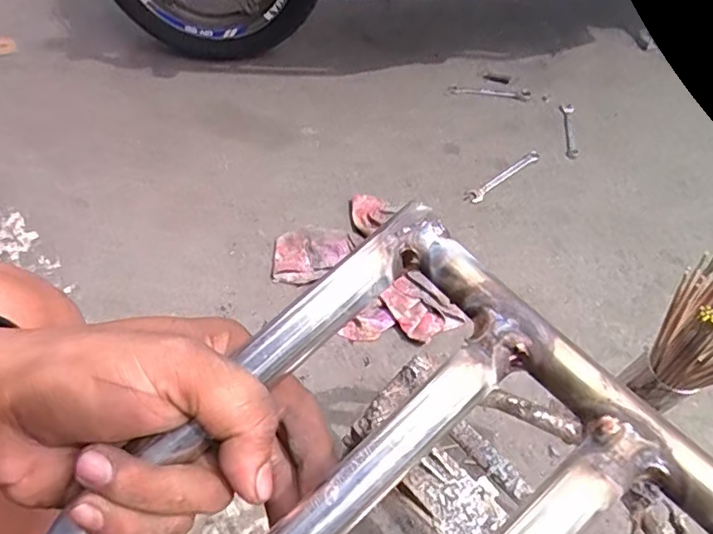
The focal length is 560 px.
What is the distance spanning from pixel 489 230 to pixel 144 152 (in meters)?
0.686

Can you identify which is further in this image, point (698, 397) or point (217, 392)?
point (698, 397)

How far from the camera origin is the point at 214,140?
44.85 inches

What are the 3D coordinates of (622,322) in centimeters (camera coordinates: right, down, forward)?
(44.2, 9.3, 92.4)

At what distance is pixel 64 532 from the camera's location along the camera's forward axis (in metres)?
0.201

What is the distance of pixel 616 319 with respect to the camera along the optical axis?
92.8 centimetres

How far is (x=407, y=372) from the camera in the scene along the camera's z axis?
0.562m

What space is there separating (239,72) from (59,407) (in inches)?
46.23

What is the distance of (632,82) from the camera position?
52.66 inches

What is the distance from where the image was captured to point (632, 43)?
1.428 metres

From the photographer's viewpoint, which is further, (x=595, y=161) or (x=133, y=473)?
(x=595, y=161)

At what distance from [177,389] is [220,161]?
96.7 cm

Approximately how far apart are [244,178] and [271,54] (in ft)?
1.183

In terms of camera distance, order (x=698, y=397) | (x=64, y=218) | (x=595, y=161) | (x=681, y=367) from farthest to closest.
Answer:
(x=595, y=161) → (x=64, y=218) → (x=698, y=397) → (x=681, y=367)

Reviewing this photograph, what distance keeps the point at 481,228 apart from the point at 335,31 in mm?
590

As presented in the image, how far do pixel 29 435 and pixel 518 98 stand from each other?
49.32 inches

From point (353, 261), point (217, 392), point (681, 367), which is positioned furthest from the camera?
point (681, 367)

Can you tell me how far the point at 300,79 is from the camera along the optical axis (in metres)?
1.254

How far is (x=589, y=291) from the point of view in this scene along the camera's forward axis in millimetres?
961

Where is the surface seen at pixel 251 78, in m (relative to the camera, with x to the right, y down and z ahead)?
(-0.234, -0.422, 1.242)

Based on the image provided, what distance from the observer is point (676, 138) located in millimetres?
1223

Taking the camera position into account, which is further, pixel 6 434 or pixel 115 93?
pixel 115 93

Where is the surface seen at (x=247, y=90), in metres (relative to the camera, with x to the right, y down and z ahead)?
(-0.237, -0.385, 1.212)
